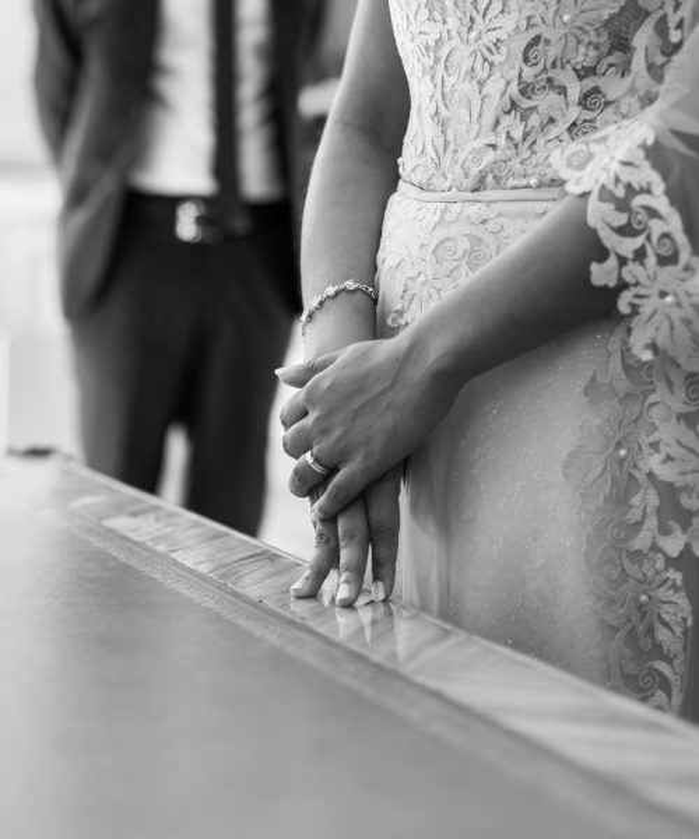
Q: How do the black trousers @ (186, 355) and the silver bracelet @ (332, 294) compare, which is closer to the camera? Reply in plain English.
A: In the depth comparison of the black trousers @ (186, 355) and the silver bracelet @ (332, 294), the closer one is the silver bracelet.
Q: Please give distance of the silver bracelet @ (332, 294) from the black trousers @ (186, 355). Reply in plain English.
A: A straight line from the silver bracelet @ (332, 294) to the black trousers @ (186, 355) would be 59.5 inches long.
